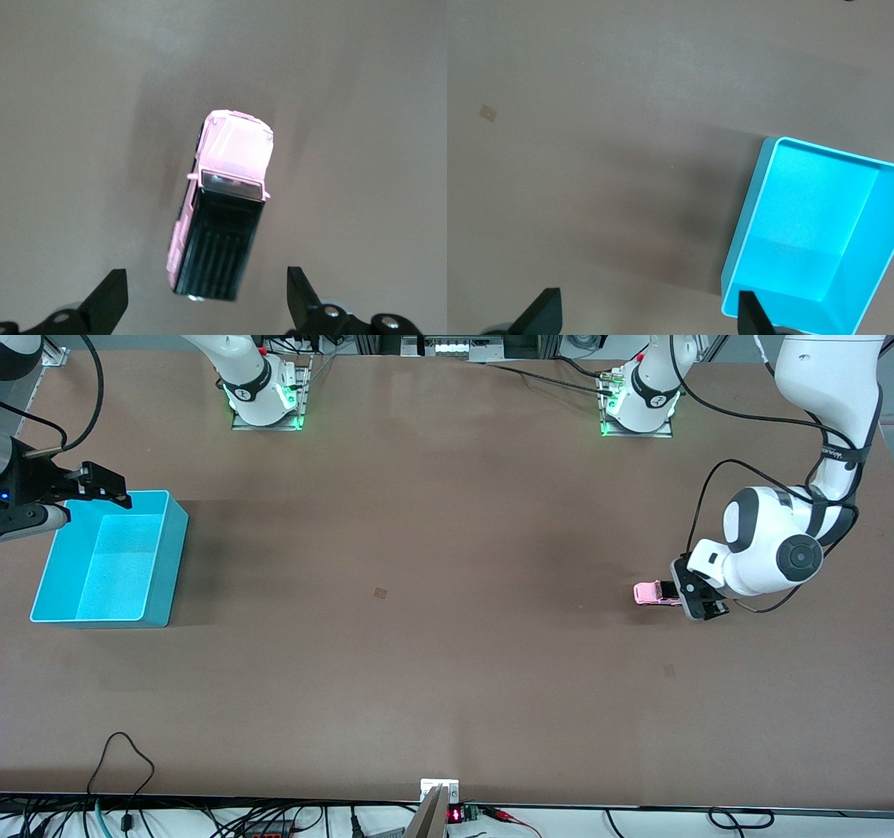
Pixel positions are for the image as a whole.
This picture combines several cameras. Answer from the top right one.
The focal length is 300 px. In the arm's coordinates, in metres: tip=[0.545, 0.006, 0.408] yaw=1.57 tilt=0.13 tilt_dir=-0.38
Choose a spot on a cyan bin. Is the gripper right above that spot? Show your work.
Cyan bin: pixel (740, 242)
Where the gripper would land: (675, 168)
Error right in the picture ~ 0.110 m
Error up in the picture ~ -0.109 m
Picture right, in the arm's axes = (cos(yaw), sin(yaw)) = (cos(1.57), sin(1.57)) = (0.001, 1.000)
Picture up, in the arm's axes = (-sin(yaw), cos(yaw)) = (-1.000, 0.001)
Move = error right * picture right + error up * picture up = 0.110 * (0.001, 1.000) + (-0.109) * (-1.000, 0.001) = (0.109, 0.110) m
New position = tip + move = (0.545, 0.006) + (0.109, 0.110) = (0.654, 0.116) m
Distance to move = sqrt(0.109**2 + 0.110**2) = 0.155 m
Lined up (within 0.02 m)? 0.155 >= 0.02, so no
